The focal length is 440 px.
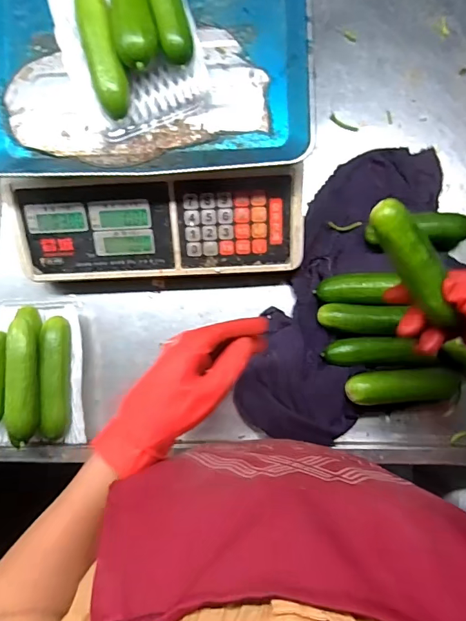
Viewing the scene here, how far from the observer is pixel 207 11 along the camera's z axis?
0.458 m

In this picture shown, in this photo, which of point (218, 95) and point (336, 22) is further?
point (336, 22)

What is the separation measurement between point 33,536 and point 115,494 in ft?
0.372

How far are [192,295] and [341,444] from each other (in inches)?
9.91

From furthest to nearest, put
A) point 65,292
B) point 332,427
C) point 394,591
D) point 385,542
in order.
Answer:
point 65,292
point 332,427
point 385,542
point 394,591

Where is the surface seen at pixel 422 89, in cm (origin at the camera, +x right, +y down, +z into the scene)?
(22.5, -26.1, 55.0)

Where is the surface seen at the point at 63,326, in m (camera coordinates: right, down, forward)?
(-0.195, 0.021, 0.495)

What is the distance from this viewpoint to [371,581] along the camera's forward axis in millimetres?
220

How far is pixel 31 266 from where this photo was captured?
49.9 cm

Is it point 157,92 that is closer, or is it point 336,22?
point 157,92

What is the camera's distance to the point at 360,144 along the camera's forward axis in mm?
543

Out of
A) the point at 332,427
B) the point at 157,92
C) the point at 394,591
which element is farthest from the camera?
the point at 332,427

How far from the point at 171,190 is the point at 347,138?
0.231 metres

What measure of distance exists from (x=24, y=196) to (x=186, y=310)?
0.215 metres

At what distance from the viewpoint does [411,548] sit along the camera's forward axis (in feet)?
0.785

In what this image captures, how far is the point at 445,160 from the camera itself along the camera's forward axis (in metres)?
0.542

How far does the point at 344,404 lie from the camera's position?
48.8 centimetres

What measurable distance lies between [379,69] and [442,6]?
0.103 metres

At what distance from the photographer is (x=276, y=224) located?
481mm

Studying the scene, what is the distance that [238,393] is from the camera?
0.505m

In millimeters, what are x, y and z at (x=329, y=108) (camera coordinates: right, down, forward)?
(115, -240, 549)

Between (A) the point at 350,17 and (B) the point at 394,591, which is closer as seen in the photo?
(B) the point at 394,591

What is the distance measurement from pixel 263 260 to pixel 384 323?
14.6cm
